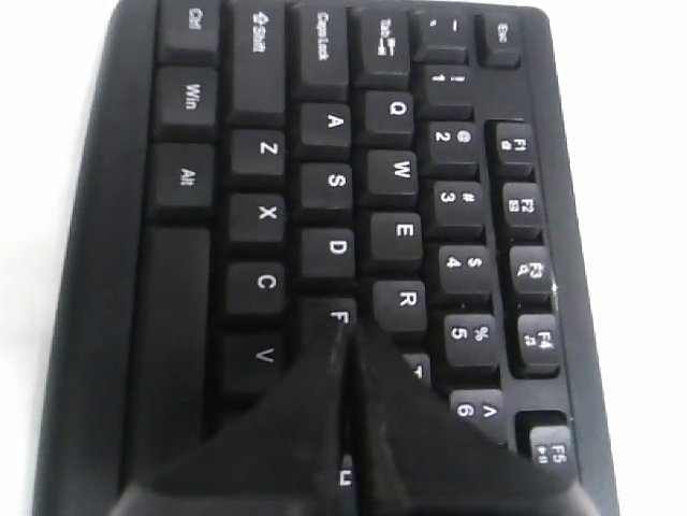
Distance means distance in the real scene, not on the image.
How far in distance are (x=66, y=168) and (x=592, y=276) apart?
0.166 m

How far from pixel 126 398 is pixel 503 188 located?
0.113 meters

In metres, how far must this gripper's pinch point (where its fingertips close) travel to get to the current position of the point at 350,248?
0.037

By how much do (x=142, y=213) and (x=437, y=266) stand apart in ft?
0.263

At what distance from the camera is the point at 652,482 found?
6.28 inches

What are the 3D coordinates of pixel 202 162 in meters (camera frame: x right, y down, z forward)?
(-0.038, -0.020, 0.143)

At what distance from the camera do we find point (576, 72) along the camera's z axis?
19.3 centimetres

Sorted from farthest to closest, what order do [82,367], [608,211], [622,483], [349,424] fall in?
[608,211] > [622,483] > [82,367] > [349,424]

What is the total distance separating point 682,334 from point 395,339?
10.3 cm

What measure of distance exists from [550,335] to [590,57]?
112mm

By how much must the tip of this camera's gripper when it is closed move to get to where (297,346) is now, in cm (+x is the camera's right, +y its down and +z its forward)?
(-1.3, -0.6, 1.4)

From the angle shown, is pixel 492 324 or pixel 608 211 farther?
pixel 608 211

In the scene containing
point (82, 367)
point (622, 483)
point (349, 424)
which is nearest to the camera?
point (349, 424)

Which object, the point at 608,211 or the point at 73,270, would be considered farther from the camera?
the point at 608,211

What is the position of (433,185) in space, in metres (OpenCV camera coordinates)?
(0.026, -0.014, 0.150)

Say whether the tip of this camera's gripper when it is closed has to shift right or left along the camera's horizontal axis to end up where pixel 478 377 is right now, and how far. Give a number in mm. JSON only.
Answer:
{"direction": "right", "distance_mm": 34}

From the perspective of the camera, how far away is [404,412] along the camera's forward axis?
76mm

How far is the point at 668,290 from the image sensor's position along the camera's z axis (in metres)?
0.177

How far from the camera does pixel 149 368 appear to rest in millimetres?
128

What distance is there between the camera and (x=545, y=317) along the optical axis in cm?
14.4

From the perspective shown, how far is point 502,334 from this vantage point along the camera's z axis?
0.144 m

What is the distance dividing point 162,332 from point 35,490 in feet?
0.152

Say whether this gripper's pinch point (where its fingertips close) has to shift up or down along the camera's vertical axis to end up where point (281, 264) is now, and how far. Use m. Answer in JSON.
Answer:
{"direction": "up", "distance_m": 0.026}

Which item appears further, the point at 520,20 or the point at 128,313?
the point at 520,20

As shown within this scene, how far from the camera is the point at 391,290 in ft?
0.460

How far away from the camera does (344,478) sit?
0.127 m

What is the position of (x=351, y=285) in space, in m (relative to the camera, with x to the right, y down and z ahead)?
(0.002, 0.013, 0.141)
